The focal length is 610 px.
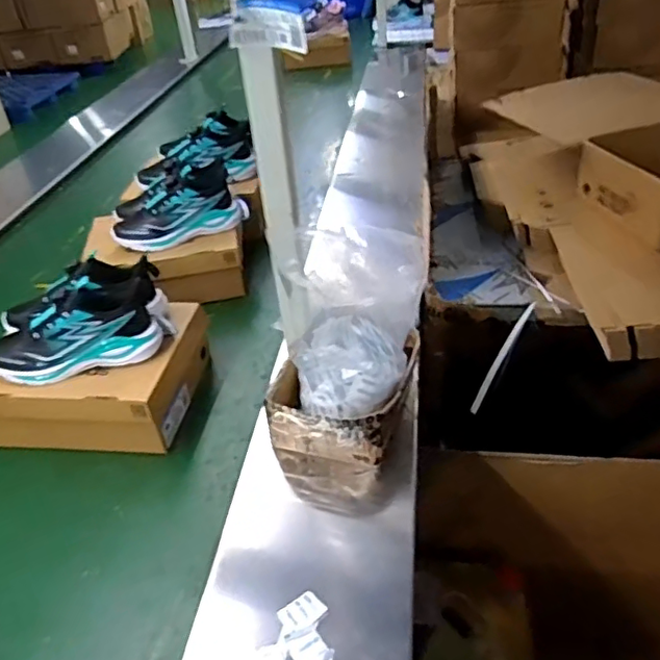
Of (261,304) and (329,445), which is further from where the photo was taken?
(261,304)

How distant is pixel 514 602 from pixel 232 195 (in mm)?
929

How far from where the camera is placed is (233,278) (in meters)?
1.198

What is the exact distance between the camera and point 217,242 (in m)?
1.187

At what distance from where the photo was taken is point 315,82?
259.5 centimetres

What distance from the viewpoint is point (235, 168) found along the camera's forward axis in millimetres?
1226

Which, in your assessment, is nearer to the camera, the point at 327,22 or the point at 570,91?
the point at 570,91

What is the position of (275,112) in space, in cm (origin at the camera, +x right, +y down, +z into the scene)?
(-6.8, -26.8, 75.6)

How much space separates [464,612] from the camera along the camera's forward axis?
103.1cm

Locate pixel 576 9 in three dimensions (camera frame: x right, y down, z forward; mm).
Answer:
(770, -1001, 1912)

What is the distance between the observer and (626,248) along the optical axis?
1082mm

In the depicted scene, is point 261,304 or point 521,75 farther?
point 521,75

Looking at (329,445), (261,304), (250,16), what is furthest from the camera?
(261,304)

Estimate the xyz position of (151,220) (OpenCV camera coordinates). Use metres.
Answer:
(-0.340, -0.209, 1.163)

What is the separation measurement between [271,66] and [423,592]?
914 millimetres

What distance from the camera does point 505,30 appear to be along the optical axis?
67.12 inches

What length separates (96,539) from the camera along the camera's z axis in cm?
82.7

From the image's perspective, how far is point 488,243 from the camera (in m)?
1.295

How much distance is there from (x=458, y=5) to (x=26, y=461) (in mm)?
1568

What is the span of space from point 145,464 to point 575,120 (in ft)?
3.819

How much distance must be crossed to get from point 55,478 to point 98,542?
0.145 meters

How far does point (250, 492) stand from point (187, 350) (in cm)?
72.4

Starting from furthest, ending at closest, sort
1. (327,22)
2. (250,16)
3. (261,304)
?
(327,22), (261,304), (250,16)
